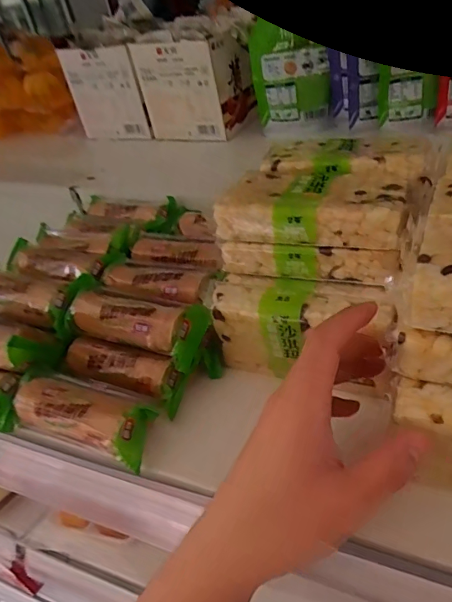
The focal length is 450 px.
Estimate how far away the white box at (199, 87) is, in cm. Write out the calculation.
Endpoints: (136, 80), (251, 80)
Actual size ≈ 18.5 cm
Apparent size = 251 − 136 = 115 px
Depth = focal length × actual size ÷ apparent size = 450 × 18.5 ÷ 115 = 72.4 cm
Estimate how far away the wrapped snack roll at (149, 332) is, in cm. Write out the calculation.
Endpoints: (76, 296), (201, 346)
Actual size ≈ 11.8 cm
Apparent size = √((201 − 76)² + (346 − 296)²) = 135 px
Depth = focal length × actual size ÷ apparent size = 450 × 11.8 ÷ 135 = 39.3 cm
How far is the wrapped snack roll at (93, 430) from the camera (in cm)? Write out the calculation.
Endpoints: (17, 389), (145, 441)
Actual size ≈ 10.7 cm
Apparent size = √((145 − 17)² + (441 − 389)²) = 138 px
Depth = focal length × actual size ÷ apparent size = 450 × 10.7 ÷ 138 = 34.9 cm
